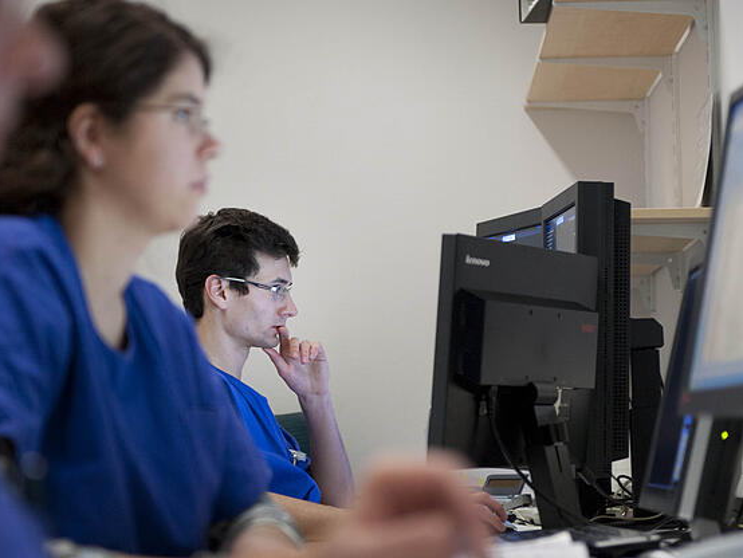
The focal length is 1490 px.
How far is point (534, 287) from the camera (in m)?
1.90
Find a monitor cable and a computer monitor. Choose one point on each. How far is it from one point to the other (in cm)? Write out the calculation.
Monitor cable: at (526, 479), depth ≈ 188.0 cm
Computer monitor: at (610, 248), depth ≈ 208.0 cm
Difference across the image ≈ 33.1 cm
Depth difference = 208.0 - 188.0 = 20.0 cm
Total distance = sqrt(difference across the image^2 + depth difference^2) = sqrt(33.1^2 + 20.0^2) = 38.7 cm
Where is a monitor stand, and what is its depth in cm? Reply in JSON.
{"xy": [542, 450], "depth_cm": 189.8}
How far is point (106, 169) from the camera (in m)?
1.48
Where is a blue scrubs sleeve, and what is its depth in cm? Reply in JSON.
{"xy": [4, 336], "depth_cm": 133.9}
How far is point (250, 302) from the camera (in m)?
2.72
